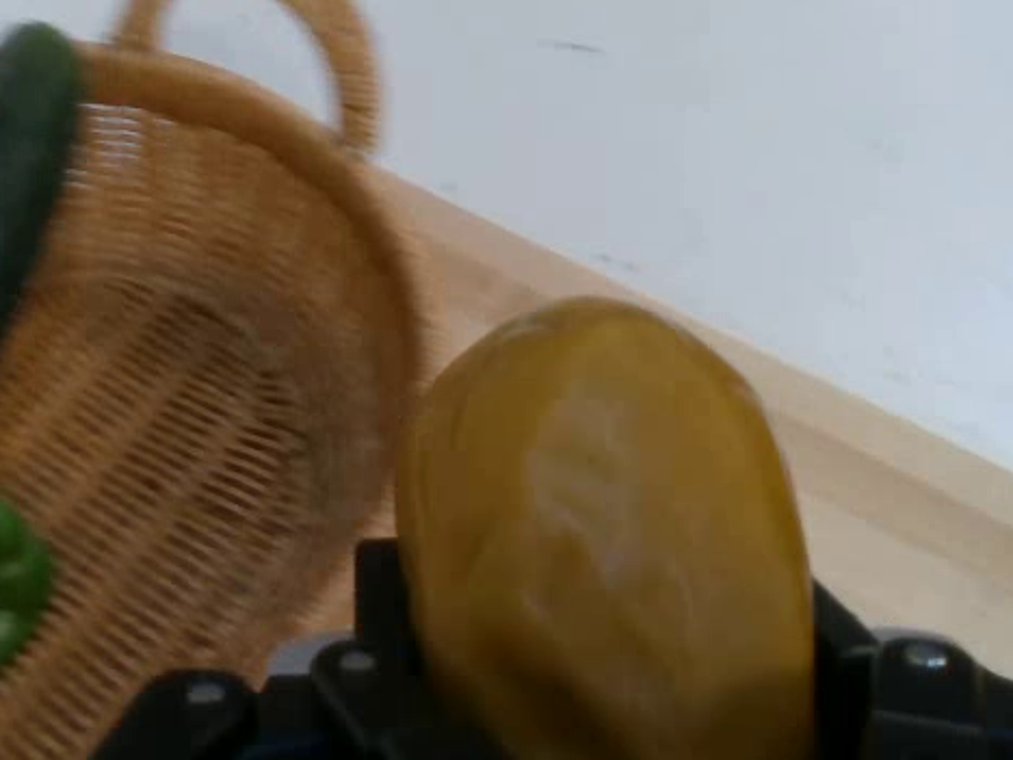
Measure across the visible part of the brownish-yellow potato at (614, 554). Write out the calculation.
True size: about 4.7 cm
Edges: (400, 562), (805, 548)
Size in pixels = sqrt((805 - 400)^2 + (562 - 548)^2) = 405 px
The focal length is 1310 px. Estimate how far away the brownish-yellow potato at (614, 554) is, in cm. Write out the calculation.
Depth = focal length * true size / size in pixels = 1310 * 4.7 / 405 = 15.2 cm
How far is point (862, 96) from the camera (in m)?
0.55
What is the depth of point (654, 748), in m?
0.14
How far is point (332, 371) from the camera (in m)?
0.45
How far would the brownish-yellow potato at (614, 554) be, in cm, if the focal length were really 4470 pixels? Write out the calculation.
Depth = focal length * true size / size in pixels = 4470 * 4.7 / 405 = 51.9 cm
